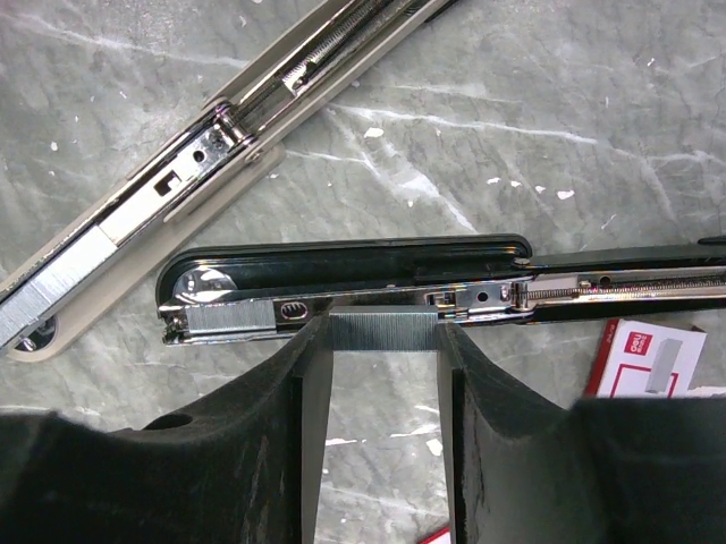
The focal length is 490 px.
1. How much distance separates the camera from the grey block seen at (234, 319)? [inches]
Roughly 7.5 in
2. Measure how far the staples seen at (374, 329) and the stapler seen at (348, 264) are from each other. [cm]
Roughly 5.3 cm
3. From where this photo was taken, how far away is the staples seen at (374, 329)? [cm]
Roughly 15.5 cm
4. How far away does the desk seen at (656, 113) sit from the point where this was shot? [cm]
Roughly 18.7 cm
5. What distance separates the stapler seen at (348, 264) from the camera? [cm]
Roughly 20.3 cm
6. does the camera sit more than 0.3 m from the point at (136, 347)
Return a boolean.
False
